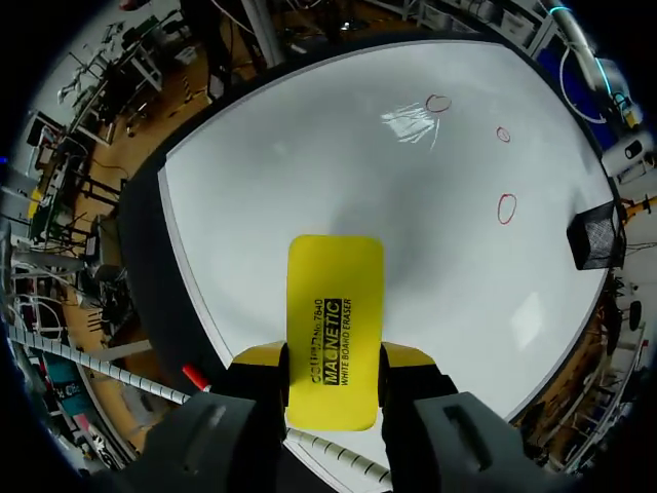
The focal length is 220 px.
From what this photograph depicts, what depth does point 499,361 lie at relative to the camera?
16.9cm

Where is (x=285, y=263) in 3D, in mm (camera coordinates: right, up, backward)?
(-45, -11, -200)

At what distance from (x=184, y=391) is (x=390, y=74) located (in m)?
0.53

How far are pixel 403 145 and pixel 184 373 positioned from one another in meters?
0.39

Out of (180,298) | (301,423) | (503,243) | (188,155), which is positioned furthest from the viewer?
(188,155)

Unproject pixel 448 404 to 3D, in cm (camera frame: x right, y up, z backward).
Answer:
(3.6, -4.8, -4.9)

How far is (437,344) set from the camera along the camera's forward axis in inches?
7.07

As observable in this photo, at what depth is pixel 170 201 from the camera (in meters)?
0.22

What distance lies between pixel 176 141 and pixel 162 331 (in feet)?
0.93

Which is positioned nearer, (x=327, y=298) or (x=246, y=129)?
(x=327, y=298)

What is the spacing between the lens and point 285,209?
206 mm

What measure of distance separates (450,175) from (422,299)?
13.4 centimetres

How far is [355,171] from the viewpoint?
0.21 metres

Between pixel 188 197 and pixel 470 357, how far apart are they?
373mm

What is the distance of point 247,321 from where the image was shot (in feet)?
0.64

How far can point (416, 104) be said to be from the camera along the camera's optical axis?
212mm

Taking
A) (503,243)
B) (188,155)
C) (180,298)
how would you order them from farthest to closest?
(188,155) > (180,298) > (503,243)

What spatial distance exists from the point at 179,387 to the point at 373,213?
0.34 metres

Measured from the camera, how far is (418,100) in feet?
0.70

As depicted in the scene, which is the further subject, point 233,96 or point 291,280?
point 233,96

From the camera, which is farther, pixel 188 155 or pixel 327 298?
pixel 188 155

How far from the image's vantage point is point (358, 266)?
0.10 m

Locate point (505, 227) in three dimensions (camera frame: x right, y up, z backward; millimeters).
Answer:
(193, 27, -186)
